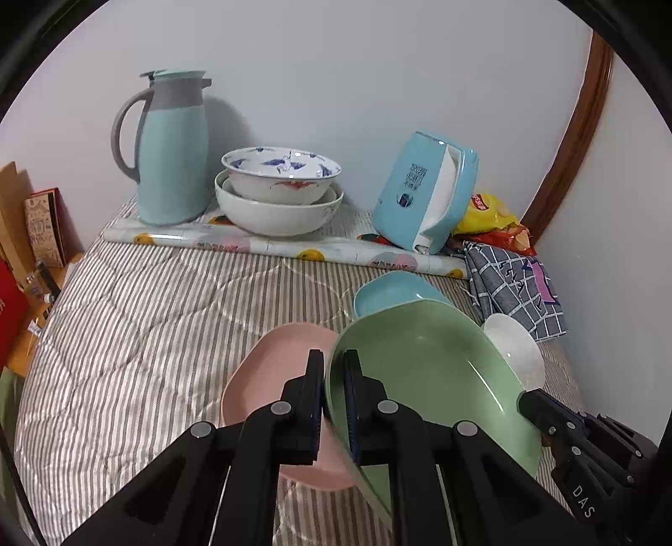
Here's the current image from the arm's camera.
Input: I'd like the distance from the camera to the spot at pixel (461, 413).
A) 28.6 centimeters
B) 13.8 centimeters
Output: B
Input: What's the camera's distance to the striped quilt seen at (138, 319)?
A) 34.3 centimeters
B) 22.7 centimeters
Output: B
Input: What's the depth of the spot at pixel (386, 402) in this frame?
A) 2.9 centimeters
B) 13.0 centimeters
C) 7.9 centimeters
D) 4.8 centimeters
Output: C
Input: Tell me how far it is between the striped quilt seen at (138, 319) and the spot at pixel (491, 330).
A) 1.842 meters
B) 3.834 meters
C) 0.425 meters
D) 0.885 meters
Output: C
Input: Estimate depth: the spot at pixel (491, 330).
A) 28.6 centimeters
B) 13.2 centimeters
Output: A
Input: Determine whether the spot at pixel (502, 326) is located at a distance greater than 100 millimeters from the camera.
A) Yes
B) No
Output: A
